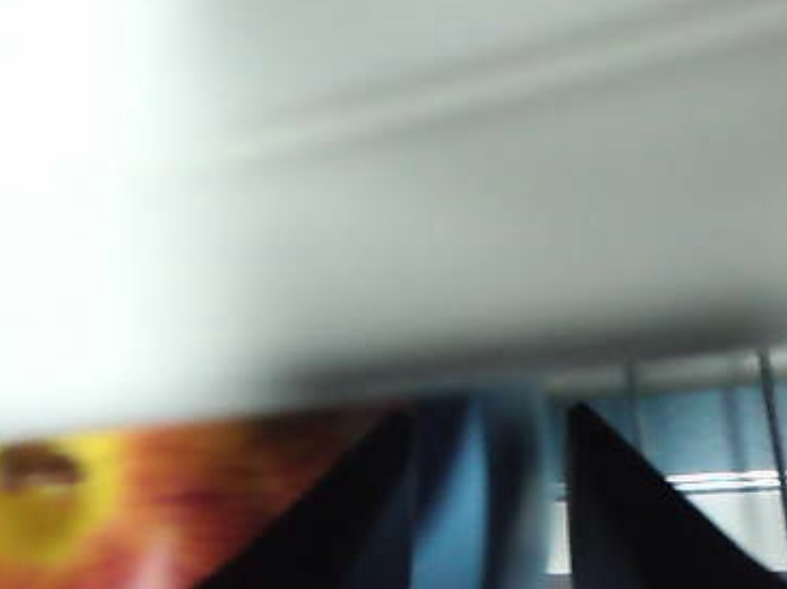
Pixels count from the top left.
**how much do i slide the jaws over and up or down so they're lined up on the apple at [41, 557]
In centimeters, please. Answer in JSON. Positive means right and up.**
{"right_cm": -6.2, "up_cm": -2.1}

